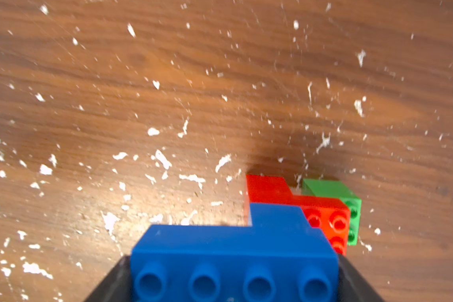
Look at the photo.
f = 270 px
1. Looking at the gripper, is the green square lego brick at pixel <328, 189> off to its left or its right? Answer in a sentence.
With the gripper as reference, the green square lego brick at pixel <328, 189> sits to the right.
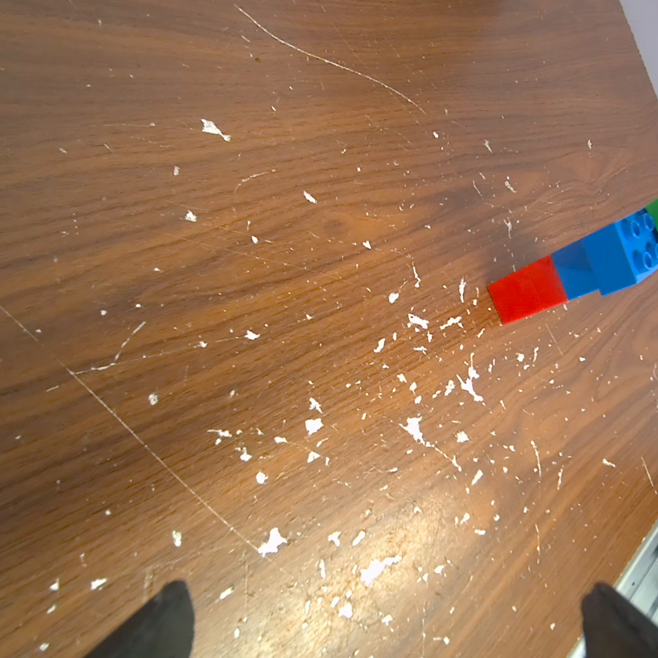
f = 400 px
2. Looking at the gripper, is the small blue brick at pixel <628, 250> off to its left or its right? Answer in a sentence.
With the gripper as reference, the small blue brick at pixel <628, 250> sits to the right.
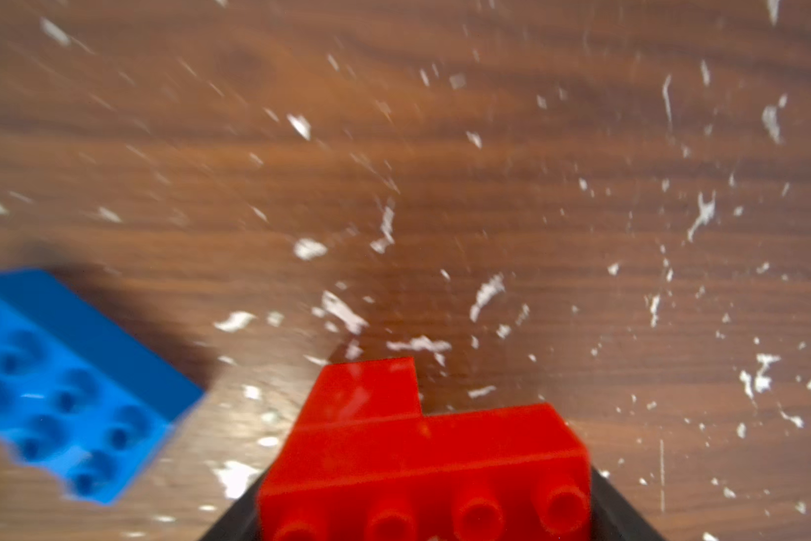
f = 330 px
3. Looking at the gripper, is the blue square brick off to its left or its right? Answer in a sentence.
With the gripper as reference, the blue square brick sits to the left.
